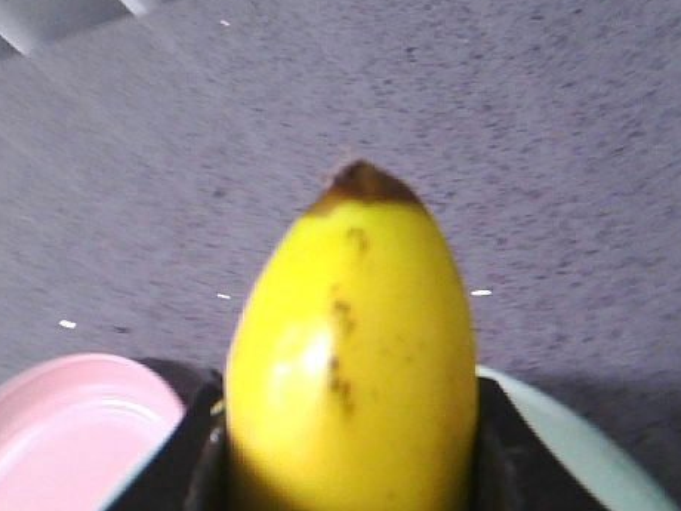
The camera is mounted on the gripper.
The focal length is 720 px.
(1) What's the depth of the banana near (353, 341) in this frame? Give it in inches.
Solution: 3.3 inches
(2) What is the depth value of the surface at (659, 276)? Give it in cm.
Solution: 28.1 centimetres
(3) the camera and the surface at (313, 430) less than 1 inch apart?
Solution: No
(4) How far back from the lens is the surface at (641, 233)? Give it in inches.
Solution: 11.5 inches
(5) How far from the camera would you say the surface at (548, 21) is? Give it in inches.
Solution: 14.8 inches
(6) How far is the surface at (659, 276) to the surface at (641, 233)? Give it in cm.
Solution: 2.1 centimetres
